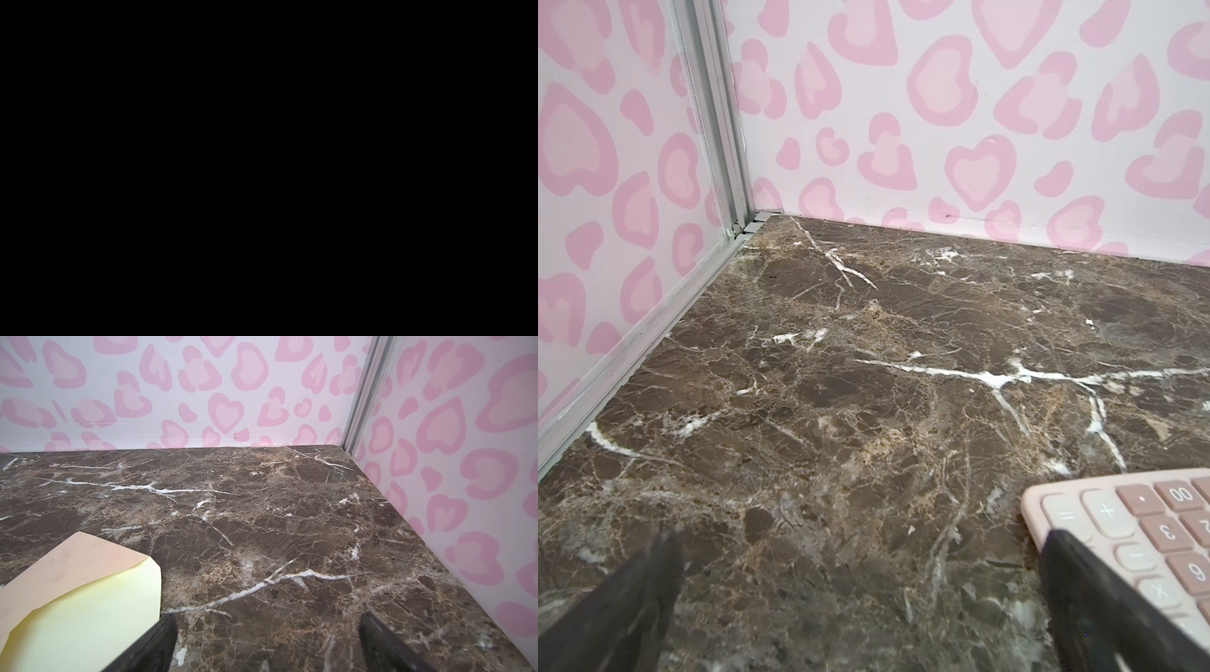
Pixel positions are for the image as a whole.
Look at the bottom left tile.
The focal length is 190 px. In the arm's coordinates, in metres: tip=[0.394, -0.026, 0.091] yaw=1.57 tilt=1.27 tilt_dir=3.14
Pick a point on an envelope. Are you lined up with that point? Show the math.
Envelope: pixel (87, 598)
Spot straight below the gripper: (262, 651)
Gap right in the picture ≈ -0.164 m
Gap up in the picture ≈ 0.037 m
Picture right, in the arm's axes = (cos(yaw), sin(yaw)) = (cos(1.57), sin(1.57)) = (0.001, 1.000)
Picture up, in the arm's axes = (-sin(yaw), cos(yaw)) = (-1.000, 0.001)
Move = gap right × picture right + gap up × picture up = -0.164 × (0.001, 1.000) + 0.037 × (-1.000, 0.001) = (-0.037, -0.164) m
Goal = tip + move = (0.394, -0.026) + (-0.037, -0.164) = (0.357, -0.190) m
Distance to move = √((-0.037)² + (-0.164)²) = 0.168 m
Lined up (within 0.02 m)? 0.168 ≥ 0.02, so no
